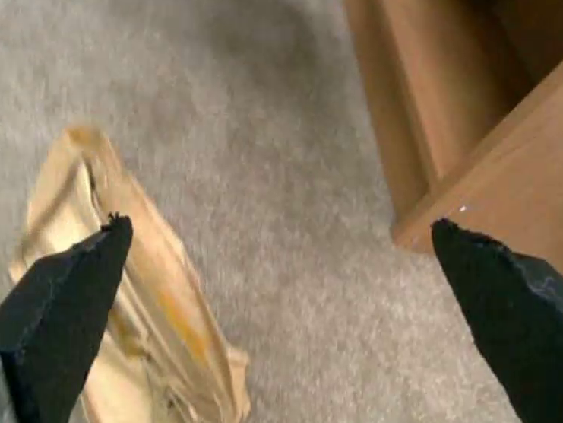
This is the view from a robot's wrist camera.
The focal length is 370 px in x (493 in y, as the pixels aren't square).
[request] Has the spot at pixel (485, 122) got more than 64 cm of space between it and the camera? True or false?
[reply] False.
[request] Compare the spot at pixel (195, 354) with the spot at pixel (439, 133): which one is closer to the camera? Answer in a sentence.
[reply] Of the spot at pixel (195, 354) and the spot at pixel (439, 133), the one in front from the camera's view is the spot at pixel (195, 354).
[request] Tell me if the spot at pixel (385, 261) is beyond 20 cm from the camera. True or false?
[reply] True.
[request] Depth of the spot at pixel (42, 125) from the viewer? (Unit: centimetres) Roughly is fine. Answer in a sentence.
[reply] The photo places the spot at pixel (42, 125) at a depth of 24 cm.
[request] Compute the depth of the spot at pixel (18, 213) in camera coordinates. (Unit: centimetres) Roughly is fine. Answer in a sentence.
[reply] In camera coordinates, the spot at pixel (18, 213) has a depth of 21 cm.
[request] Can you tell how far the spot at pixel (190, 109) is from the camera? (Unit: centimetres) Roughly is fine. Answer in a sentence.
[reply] In this image, the depth of the spot at pixel (190, 109) is roughly 32 cm.
